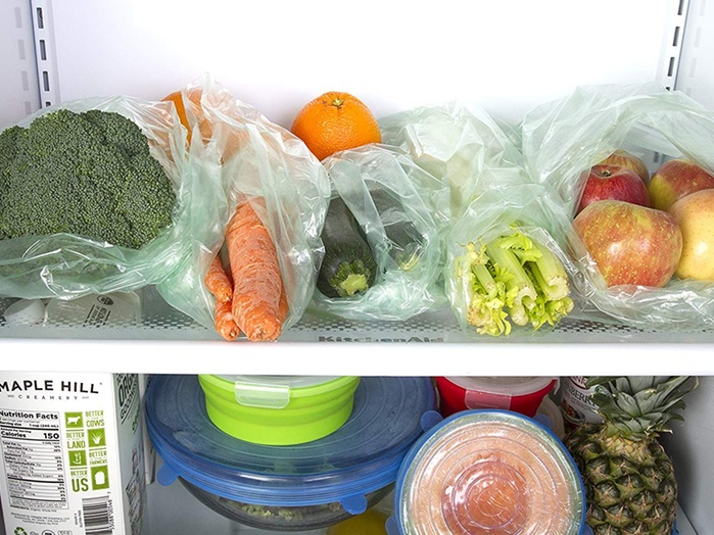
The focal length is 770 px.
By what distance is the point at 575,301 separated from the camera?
0.76 meters

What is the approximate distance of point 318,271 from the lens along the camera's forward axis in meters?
0.74

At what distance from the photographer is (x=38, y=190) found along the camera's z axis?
712 mm

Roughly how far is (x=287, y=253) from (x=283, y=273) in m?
0.02

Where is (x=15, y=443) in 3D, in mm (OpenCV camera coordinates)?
(-349, 180, 791)

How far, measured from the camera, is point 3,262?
70 cm

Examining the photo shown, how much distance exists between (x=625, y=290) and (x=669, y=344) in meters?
0.06

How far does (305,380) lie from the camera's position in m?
0.84

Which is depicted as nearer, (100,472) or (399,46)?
(100,472)

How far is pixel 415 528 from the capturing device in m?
0.87

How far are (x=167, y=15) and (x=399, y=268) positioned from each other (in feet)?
1.55

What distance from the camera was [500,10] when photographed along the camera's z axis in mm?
982

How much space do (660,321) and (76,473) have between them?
61 centimetres

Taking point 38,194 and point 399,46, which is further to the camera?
point 399,46

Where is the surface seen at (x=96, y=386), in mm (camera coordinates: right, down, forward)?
(-262, 120, 776)

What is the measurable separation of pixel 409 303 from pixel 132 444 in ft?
1.18

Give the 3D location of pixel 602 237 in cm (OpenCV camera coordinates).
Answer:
(24, -3, 74)

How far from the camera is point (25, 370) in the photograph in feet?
2.28

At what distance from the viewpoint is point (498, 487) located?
2.91 ft

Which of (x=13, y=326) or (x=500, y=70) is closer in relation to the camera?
(x=13, y=326)

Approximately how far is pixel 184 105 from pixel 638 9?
59 cm
